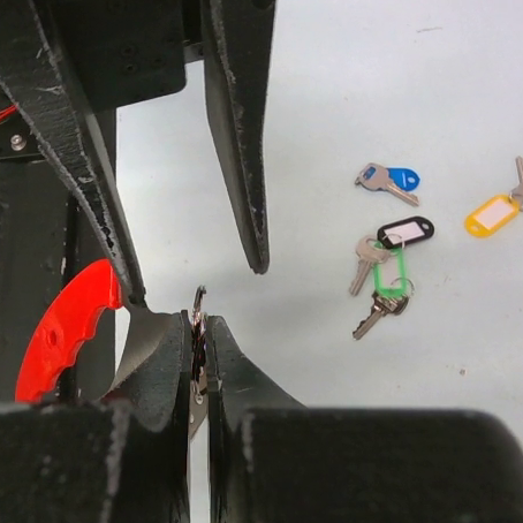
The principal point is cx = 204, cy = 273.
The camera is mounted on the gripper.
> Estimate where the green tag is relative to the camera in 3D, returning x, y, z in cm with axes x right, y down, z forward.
(14.2, 0.0, 34.3)
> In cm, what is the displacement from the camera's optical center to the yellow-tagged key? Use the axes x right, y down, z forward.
(23.6, -5.1, 35.5)
